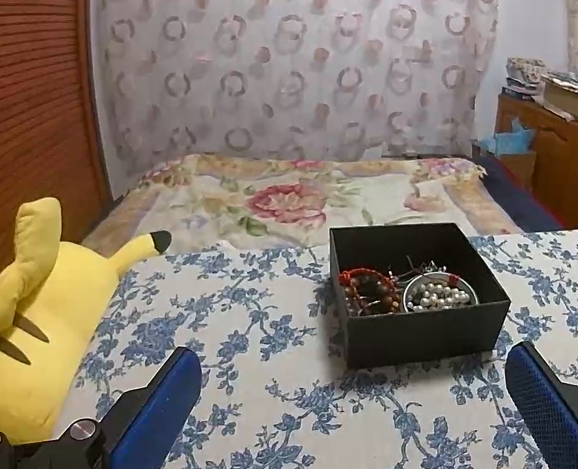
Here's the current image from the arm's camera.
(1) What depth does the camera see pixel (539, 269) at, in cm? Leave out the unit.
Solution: 36.4
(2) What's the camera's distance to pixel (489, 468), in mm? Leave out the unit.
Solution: 187
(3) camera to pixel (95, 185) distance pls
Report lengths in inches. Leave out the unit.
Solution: 47.1
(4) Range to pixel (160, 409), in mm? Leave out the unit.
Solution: 86
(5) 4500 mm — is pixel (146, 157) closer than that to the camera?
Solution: Yes.
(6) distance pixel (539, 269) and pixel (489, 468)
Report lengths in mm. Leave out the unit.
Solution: 264
